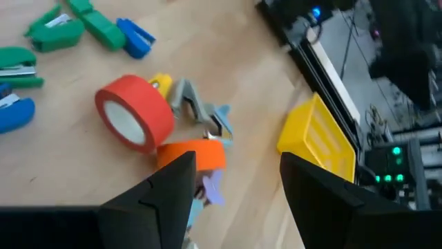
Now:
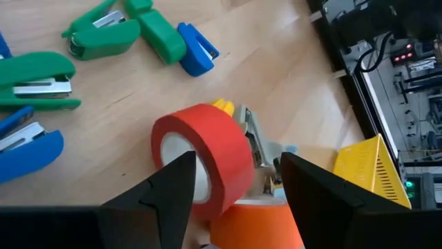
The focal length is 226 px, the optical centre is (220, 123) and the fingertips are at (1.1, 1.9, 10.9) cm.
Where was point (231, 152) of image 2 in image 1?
[154, 110]
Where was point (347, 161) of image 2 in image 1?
[292, 120]
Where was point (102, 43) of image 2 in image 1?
[55, 39]
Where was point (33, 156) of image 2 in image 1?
[14, 114]
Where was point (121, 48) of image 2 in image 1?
[71, 41]
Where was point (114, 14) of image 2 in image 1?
[62, 16]
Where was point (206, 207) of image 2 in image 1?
[146, 147]
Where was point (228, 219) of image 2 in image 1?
[164, 153]
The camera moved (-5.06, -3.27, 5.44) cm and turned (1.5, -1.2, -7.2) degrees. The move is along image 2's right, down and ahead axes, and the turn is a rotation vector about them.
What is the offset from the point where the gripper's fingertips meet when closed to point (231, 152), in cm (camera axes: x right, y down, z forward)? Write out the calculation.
Same point in image 1: (154, 110)
Lens distortion: small
Corrected for the turn = (154, 110) rotated by (-1.5, 1.2, 7.2) degrees = (161, 108)
Shift in x = 161 - 231 = -70 px
Pixels from centre = 161 - 220 = -59 px
Depth = (focal length * move right - pixels from centre * move ahead) / shift = (226 * (-5.06) - (-59) * 5.44) / (-70) = (-1143.56 - (-320.96)) / (-70) = -822.6 / (-70) = 11.8 cm
Right of the camera = (x - centre x) * depth / focal length = (231 - 220) * 11.8 / 226 = 0.6 cm
Down from the camera = (y - centre y) * depth / focal length = (152 - 123) * 11.8 / 226 = 1.5 cm
Offset = (right, down, depth) - fingertips = (0.6, 1.5, 11.8) - (1.1, 1.9, 10.9) = (-0.5, -0.4, 0.9) cm
Between the fingers? maybe
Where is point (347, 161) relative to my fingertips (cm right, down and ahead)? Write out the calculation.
Same point in image 1: (292, 120)
Lens distortion: small
Corrected for the turn = (292, 120) rotated by (-1.5, 1.2, 7.2) degrees = (297, 135)
Shift in x = 297 - 347 = -50 px
Pixels from centre = 297 - 220 = 77 px
Depth = (focal length * move right - pixels from centre * move ahead) / shift = (226 * (-5.06) - 77 * 5.44) / (-50) = (-1143.56 - 418.88) / (-50) = -1562.44 / (-50) = 31.2 cm
Right of the camera ~ 17.8 cm
Down from the camera ~ 5.2 cm
Offset = (right, down, depth) - fingertips = (17.8, 5.2, 31.2) - (1.1, 1.9, 10.9) = (16.7, 3.3, 20.3) cm
Between the fingers? no
